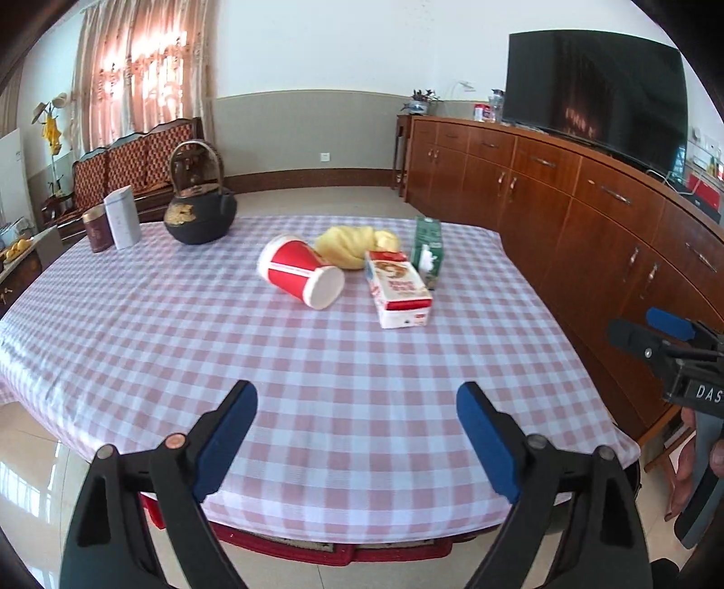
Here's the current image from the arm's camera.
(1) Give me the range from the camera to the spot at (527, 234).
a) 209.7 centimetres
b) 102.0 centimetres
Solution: b)
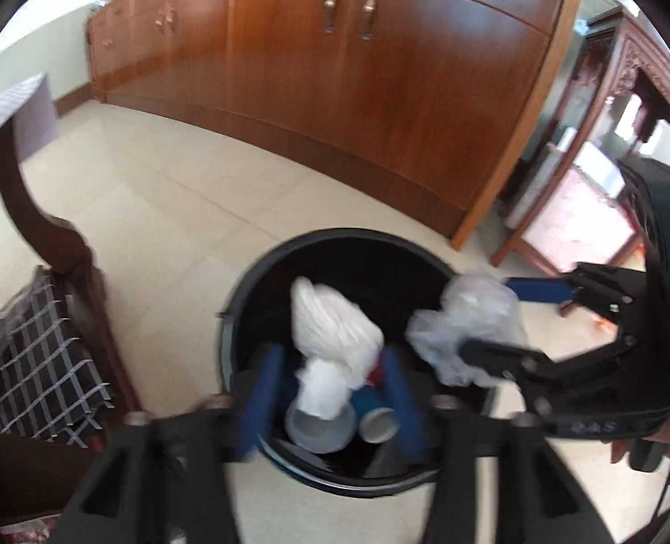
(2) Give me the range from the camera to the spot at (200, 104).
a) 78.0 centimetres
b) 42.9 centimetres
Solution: a)
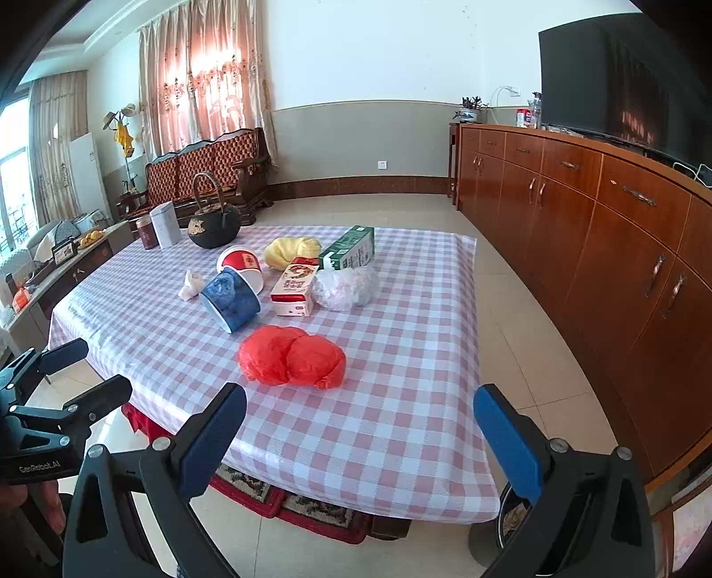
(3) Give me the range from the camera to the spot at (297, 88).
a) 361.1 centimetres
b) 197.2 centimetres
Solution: b)
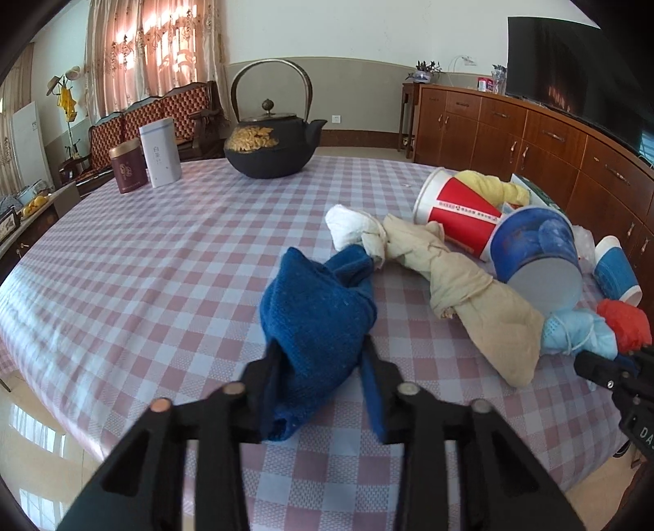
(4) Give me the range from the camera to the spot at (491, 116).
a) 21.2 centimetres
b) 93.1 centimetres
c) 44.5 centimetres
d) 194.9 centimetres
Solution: b)
